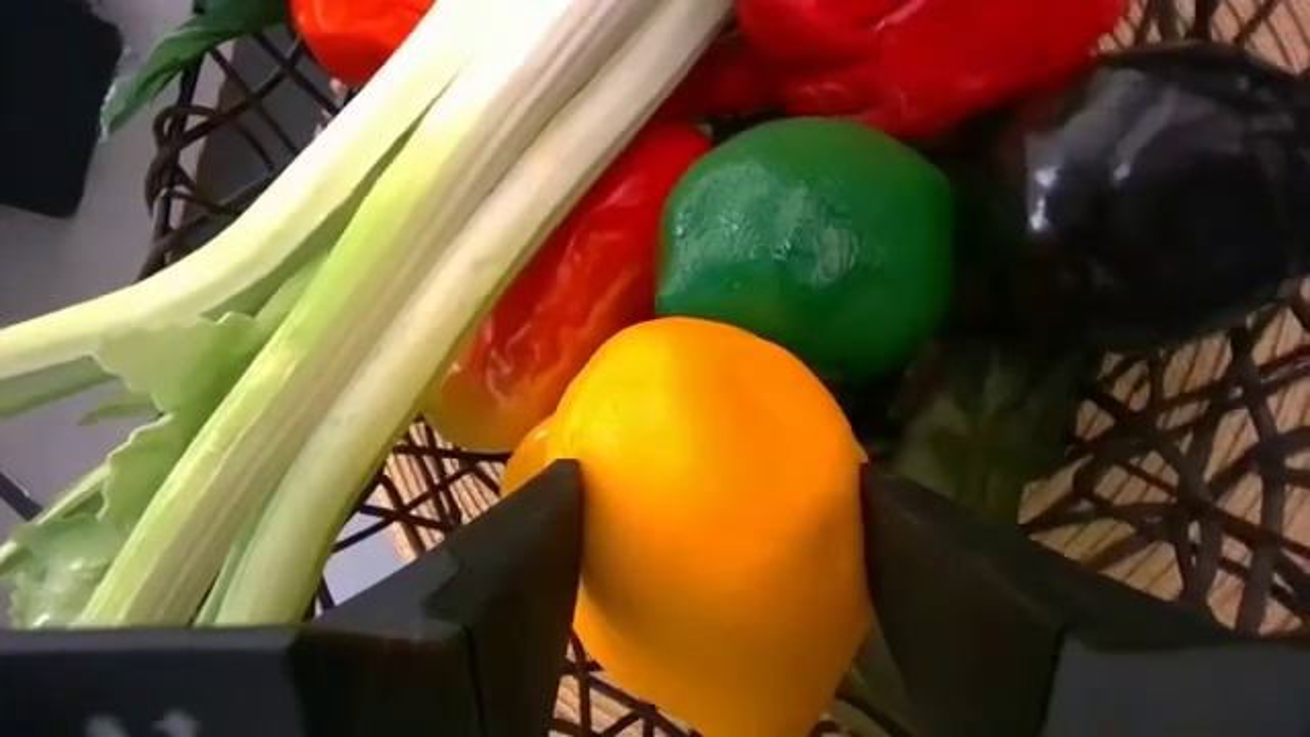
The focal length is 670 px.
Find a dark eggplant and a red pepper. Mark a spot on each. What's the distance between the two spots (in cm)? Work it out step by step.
Dark eggplant: at (1134, 211), depth ≈ 12.2 cm
Red pepper: at (580, 295), depth ≈ 16.2 cm
Offset across the image ≈ 10.8 cm
Depth offset = 16.2 - 12.2 = 4.0 cm
Straight-line distance = sqrt(offset across the image^2 + depth offset^2) = sqrt(10.8^2 + 4.0^2) = 11.5 cm
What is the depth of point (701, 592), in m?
0.091
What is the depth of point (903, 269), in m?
0.136
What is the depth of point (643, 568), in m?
0.093
